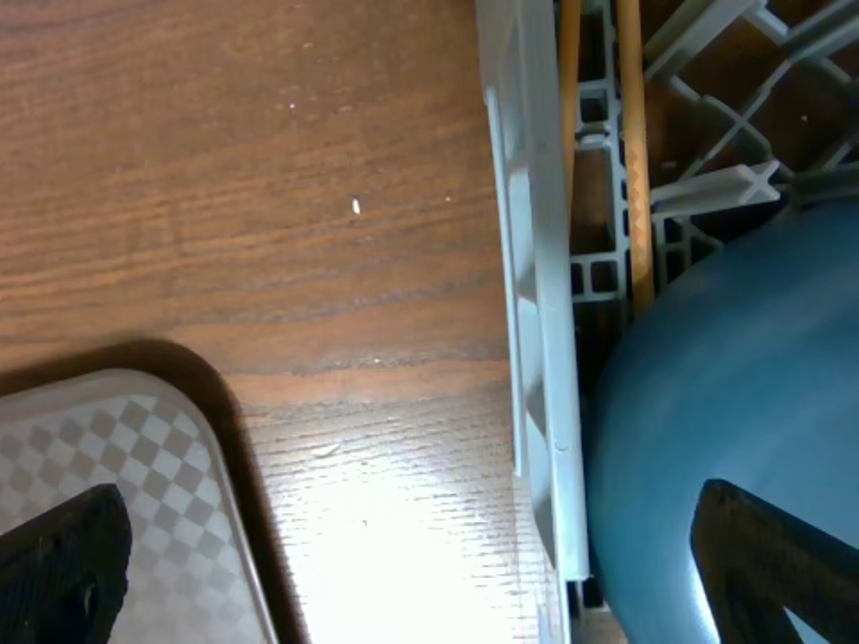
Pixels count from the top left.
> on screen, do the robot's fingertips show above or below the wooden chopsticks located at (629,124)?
Below
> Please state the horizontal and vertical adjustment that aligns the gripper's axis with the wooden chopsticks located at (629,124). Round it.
9 cm right, 5 cm up
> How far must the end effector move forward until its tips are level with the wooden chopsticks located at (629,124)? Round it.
About 16 cm
